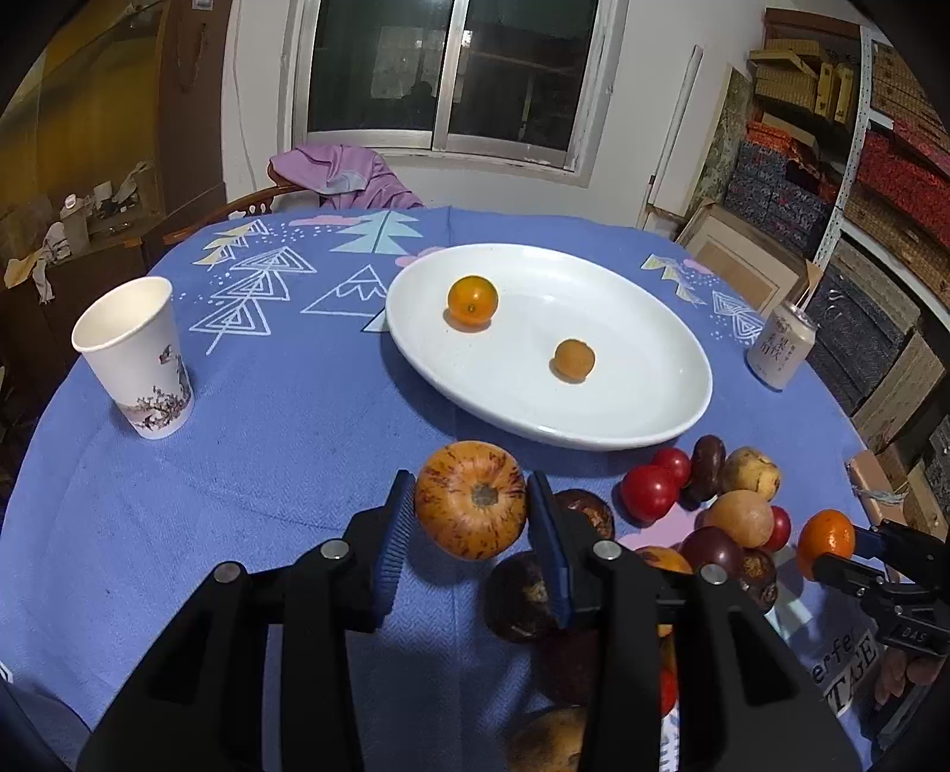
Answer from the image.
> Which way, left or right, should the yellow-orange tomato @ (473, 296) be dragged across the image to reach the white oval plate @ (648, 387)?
Right.
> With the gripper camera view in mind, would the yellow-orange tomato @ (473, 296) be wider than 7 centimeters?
Nope.
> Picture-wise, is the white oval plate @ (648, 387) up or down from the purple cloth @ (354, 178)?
Down.
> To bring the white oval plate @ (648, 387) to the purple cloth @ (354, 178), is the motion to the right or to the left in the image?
Left.
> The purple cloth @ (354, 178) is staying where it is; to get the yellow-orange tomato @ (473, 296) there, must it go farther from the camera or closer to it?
Farther.
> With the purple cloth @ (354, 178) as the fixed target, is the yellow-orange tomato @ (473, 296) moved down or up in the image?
Up.
